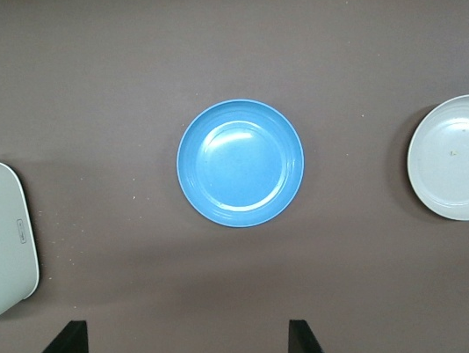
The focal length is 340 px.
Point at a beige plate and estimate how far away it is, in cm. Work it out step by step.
Location: (455, 158)
Opposite edges: (447, 100), (447, 217)
Span in the image = 217 - 100 = 117 px
Actual span ≈ 18.5 cm
Distance = focal length · actual span / span in the image = 340 · 18.5 / 117 = 53.8 cm
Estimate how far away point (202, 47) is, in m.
0.535
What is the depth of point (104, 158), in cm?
55.1
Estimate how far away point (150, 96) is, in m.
0.542
